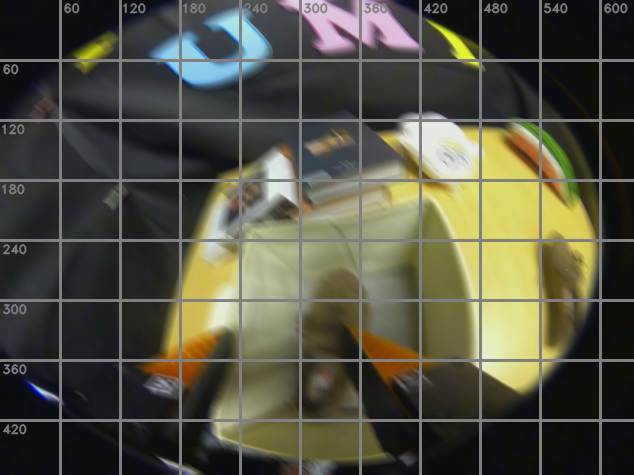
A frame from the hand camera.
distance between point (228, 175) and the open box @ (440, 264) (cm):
75.3
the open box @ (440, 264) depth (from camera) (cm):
17.8
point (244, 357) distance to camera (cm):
16.3
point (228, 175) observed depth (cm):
72.1
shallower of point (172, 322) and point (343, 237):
point (343, 237)
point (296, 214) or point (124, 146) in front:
point (296, 214)
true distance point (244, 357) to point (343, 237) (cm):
17.1
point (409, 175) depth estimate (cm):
42.8
